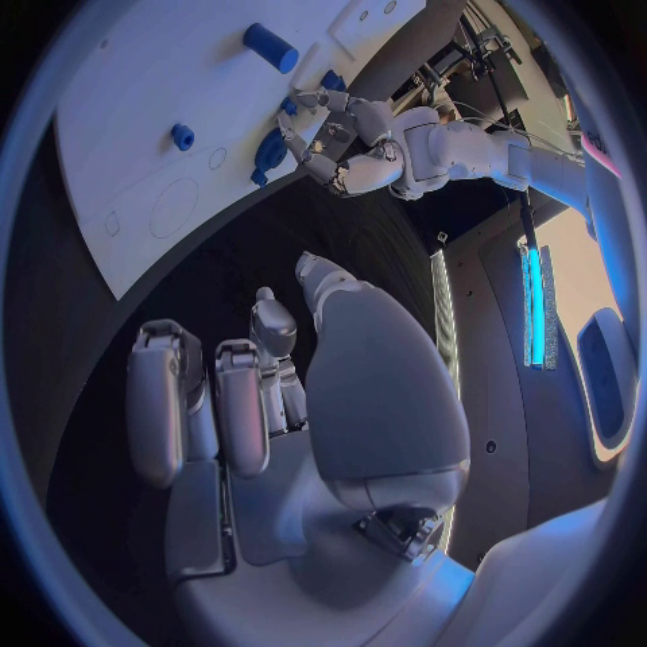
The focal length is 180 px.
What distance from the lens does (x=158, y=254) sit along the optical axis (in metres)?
0.16

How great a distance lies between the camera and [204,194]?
179mm

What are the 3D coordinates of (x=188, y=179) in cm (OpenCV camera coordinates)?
(-13.7, -12.0, 13.9)

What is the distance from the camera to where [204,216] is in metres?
0.21

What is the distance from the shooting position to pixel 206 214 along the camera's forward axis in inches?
8.27

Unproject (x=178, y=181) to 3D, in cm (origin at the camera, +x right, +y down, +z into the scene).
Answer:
(-13.9, -11.3, 12.9)

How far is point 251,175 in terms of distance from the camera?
0.24 metres

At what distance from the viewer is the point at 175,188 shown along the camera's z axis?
5.14 inches

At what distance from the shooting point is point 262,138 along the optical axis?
19.8 cm

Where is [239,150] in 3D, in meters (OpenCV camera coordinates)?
(-0.101, -0.176, 0.179)

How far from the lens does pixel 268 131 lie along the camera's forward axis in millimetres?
198

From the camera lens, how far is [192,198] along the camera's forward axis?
16.4 centimetres
